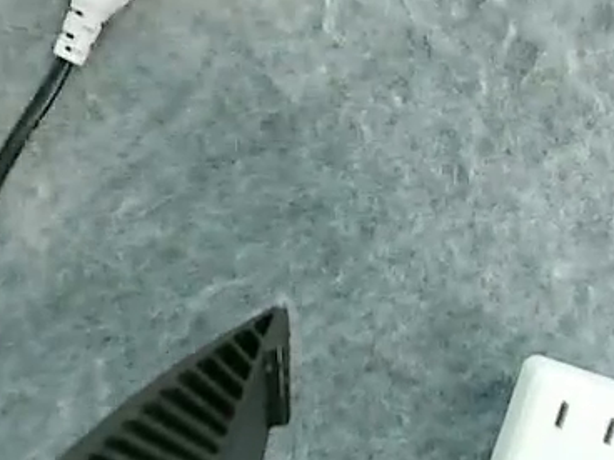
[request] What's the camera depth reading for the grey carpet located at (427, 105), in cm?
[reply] Its depth is about 20.9 cm.
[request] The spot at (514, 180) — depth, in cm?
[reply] The spot at (514, 180) sits about 20.3 cm away.
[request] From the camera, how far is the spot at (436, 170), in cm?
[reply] Maybe 20.8 cm.
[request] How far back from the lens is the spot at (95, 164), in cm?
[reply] About 22.6 cm.
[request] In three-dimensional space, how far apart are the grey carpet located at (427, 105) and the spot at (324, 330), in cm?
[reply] It's about 6.9 cm.
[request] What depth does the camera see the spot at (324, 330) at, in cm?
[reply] I'd estimate 20.9 cm.
